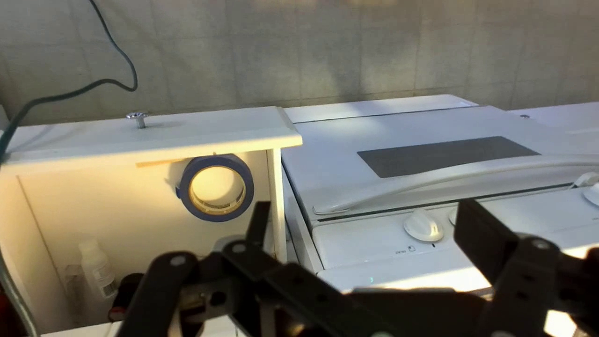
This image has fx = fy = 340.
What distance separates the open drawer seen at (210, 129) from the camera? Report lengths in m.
About 0.405 meters
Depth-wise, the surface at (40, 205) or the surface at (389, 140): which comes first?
The surface at (40, 205)
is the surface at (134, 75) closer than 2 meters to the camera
Yes
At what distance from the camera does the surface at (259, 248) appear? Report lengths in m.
About 0.117 meters
